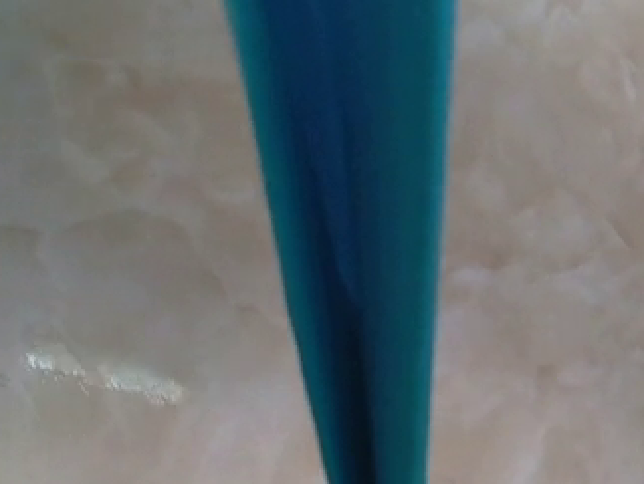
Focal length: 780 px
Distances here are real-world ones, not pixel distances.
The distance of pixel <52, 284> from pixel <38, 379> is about 2.1 centimetres.
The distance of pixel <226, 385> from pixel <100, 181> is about 6.0 centimetres.
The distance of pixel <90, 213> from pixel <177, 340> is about 3.7 centimetres.
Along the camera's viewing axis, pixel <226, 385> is 20.3 centimetres out.
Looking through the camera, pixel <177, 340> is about 19.5 centimetres away.
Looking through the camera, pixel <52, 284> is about 17.8 centimetres away.
